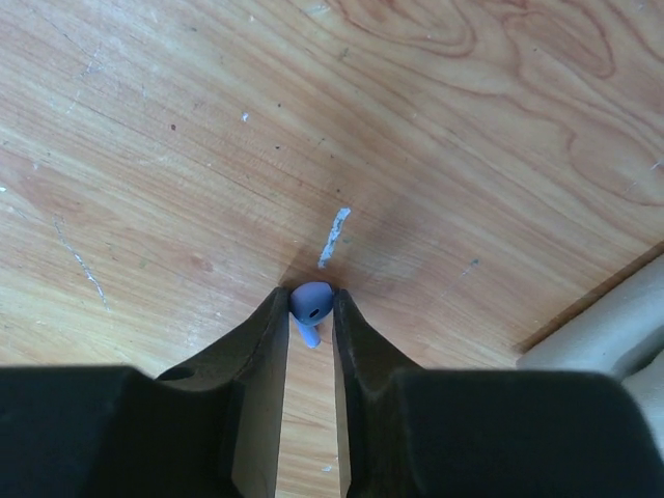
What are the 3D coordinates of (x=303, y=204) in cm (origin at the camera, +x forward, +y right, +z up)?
(12.8, -0.8, 1.3)

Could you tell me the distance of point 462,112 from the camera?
10.9cm

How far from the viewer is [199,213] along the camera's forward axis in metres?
0.130

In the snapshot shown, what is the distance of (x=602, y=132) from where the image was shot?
0.113 meters

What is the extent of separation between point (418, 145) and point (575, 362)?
4.25 inches

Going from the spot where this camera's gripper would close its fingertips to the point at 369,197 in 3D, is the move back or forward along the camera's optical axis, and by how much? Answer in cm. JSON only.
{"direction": "back", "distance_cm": 2.3}

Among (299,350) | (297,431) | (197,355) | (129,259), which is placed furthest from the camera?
(297,431)

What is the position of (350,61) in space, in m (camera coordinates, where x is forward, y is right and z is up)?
(0.102, 0.005, 0.047)

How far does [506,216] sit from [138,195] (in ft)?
0.385

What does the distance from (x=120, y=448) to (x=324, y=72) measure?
0.311 feet

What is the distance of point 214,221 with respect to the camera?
0.432 feet

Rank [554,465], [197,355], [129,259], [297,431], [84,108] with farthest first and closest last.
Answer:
[297,431] → [129,259] → [84,108] → [197,355] → [554,465]

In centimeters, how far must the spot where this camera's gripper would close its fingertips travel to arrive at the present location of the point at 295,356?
3.9

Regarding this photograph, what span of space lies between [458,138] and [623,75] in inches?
1.70

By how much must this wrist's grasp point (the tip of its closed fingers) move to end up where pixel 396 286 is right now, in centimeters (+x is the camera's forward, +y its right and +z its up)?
(0.0, 3.1, 0.5)

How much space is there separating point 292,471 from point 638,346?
0.635 feet

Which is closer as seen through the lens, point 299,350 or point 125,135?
point 125,135

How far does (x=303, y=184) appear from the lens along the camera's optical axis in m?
0.123

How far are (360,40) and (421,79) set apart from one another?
0.019 m

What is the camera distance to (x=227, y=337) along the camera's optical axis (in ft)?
0.320

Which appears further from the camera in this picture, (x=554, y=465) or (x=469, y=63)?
(x=469, y=63)

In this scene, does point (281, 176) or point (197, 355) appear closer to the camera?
point (197, 355)

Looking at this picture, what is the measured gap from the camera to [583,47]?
99 millimetres

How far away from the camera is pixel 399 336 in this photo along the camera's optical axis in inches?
6.54

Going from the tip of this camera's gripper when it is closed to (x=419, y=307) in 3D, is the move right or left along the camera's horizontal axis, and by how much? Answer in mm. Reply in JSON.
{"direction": "right", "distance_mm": 41}

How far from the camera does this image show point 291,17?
9.6 cm

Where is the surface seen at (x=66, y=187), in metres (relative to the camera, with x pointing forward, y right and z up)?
(0.124, -0.081, 0.018)
